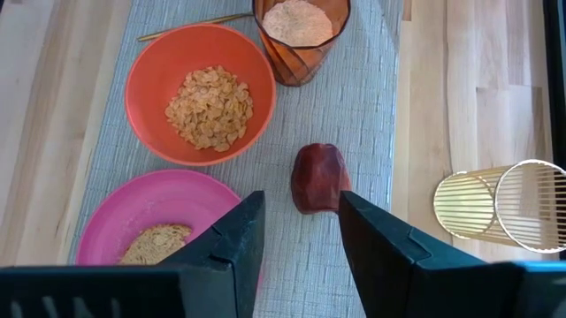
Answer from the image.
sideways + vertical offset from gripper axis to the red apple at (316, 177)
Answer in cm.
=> 2.4 right, 6.5 down
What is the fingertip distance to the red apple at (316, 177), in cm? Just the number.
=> 18.7
